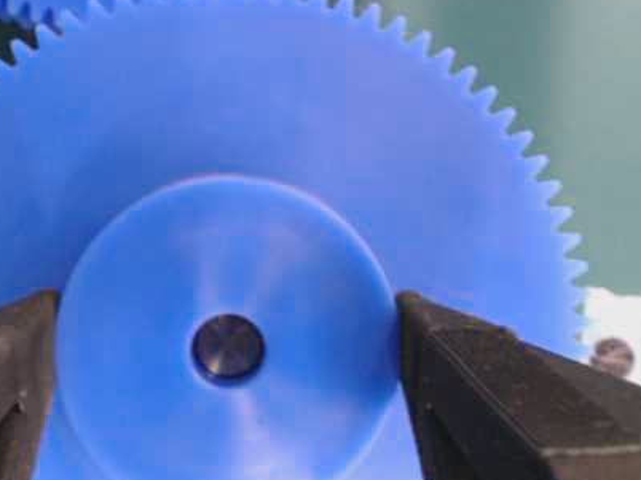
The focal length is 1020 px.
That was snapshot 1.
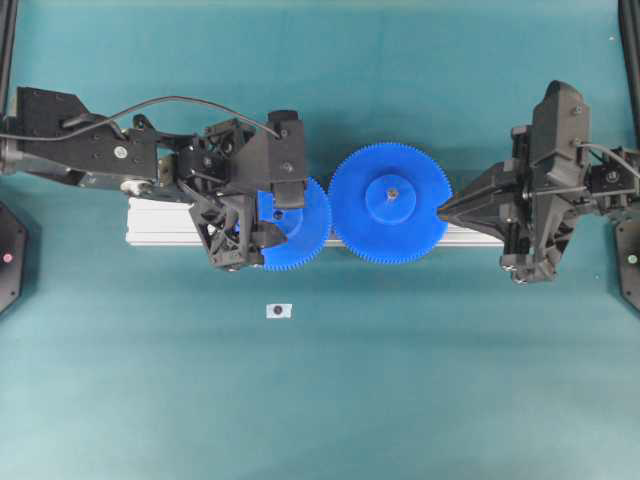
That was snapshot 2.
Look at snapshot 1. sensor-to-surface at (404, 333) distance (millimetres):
159
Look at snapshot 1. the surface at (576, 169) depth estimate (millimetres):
266
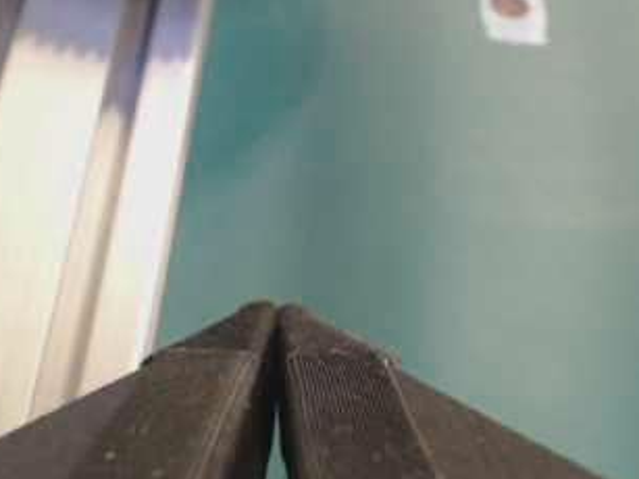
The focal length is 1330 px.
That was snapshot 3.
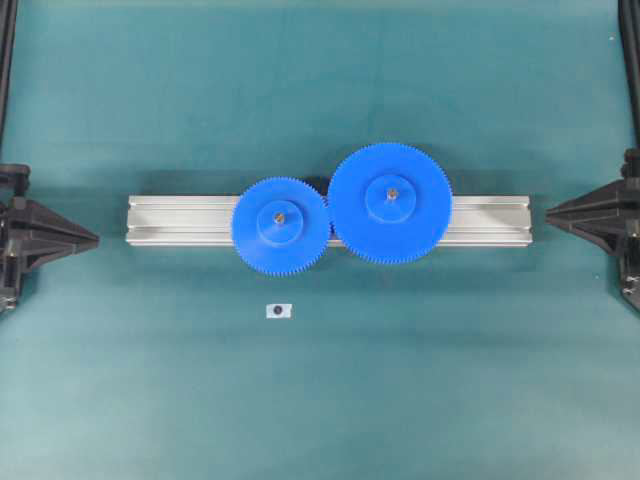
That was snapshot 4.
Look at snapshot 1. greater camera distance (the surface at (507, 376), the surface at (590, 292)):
surface at (590, 292)
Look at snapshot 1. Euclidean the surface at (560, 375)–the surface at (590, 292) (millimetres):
151
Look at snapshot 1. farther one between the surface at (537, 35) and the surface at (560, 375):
surface at (537, 35)
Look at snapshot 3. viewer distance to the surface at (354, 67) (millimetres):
369
